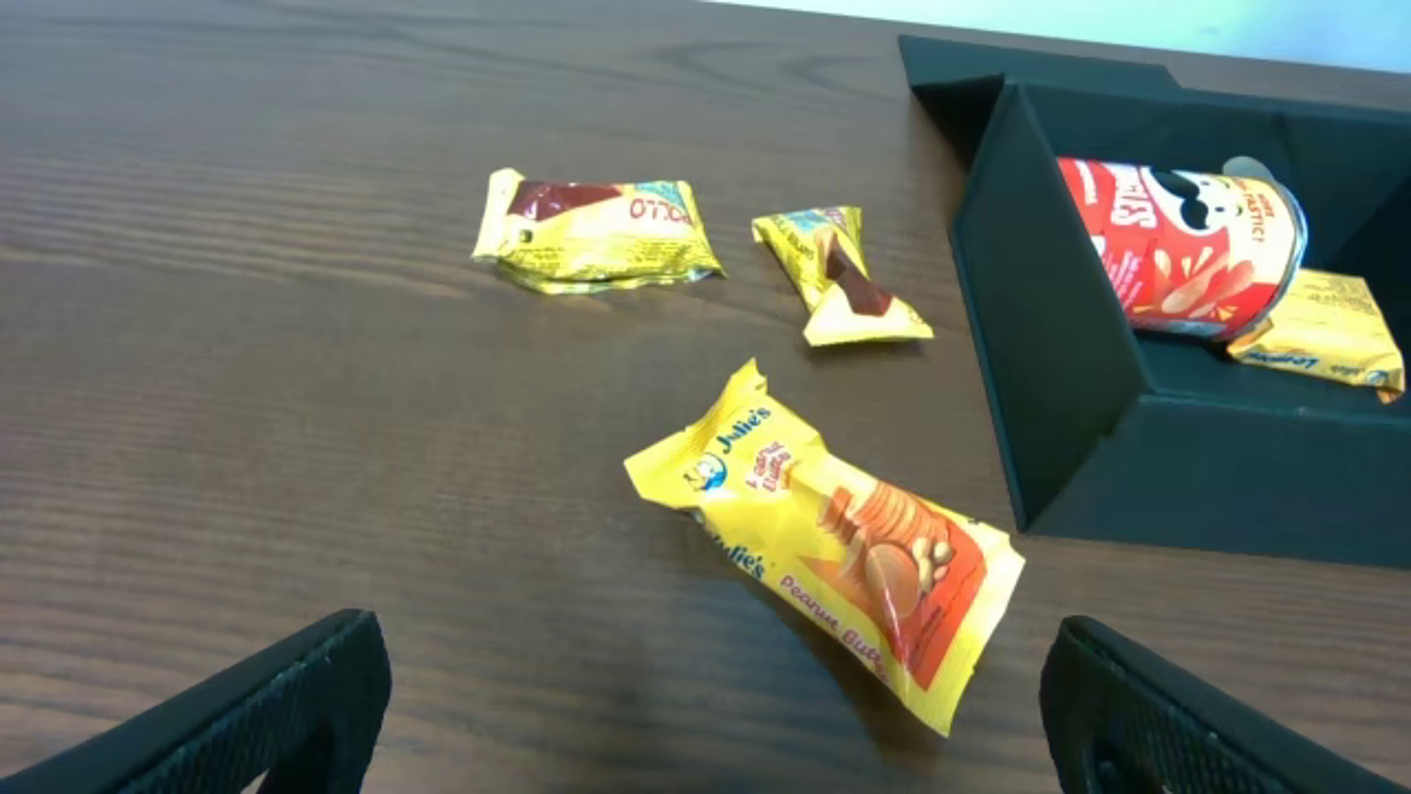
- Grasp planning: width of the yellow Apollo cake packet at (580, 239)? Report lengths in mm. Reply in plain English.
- roughly 46 millimetres
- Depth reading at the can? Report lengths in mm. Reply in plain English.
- Around 271 millimetres.
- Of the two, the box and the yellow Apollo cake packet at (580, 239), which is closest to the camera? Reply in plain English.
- The box is nearer the lens.
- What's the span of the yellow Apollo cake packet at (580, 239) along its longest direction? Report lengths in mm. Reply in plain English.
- Approximately 95 millimetres.
